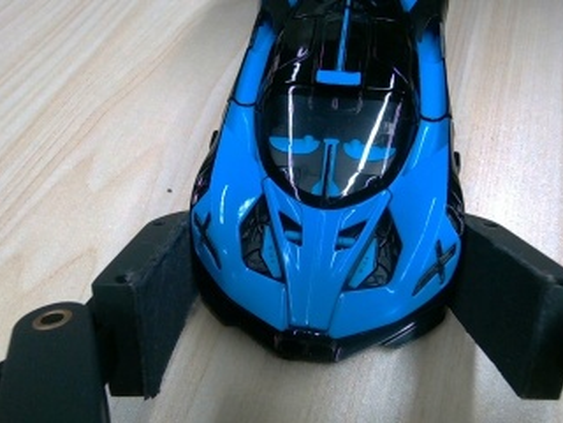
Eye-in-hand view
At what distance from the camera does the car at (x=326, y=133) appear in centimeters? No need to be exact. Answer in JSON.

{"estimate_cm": 9}

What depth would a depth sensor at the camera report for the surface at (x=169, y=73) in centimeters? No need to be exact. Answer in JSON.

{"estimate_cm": 15}

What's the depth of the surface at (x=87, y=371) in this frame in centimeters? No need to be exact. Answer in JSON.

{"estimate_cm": 5}

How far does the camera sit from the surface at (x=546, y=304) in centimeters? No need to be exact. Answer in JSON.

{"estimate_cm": 6}

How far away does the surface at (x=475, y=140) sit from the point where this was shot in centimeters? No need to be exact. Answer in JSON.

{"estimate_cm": 13}

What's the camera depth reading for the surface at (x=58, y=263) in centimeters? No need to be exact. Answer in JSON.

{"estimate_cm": 12}

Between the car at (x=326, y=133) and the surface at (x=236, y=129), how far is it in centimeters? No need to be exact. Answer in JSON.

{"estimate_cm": 2}

